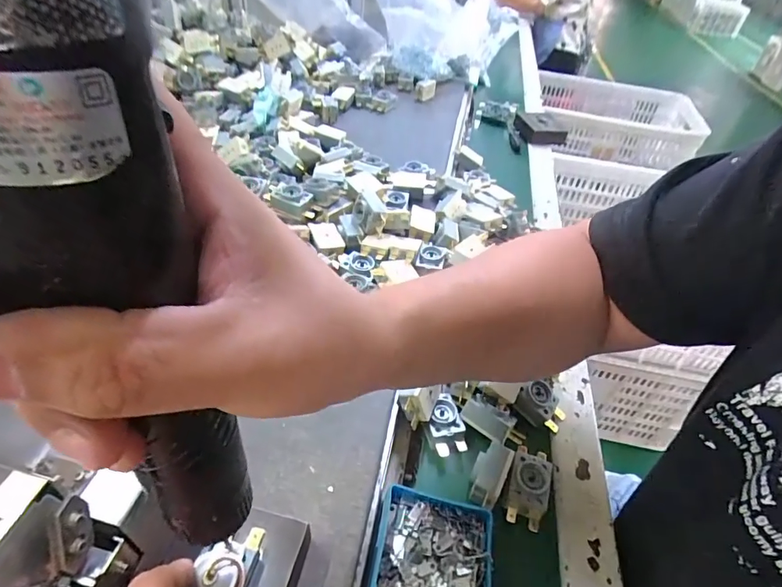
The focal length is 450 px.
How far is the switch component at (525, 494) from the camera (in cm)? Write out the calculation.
Endpoints: (546, 455), (528, 529)
True size ~ 5.4 cm
Apparent size = sqrt((546 - 528)**2 + (529 - 455)**2) = 76 px
Depth = focal length * true size / apparent size = 450 * 5.4 / 76 = 32.0 cm
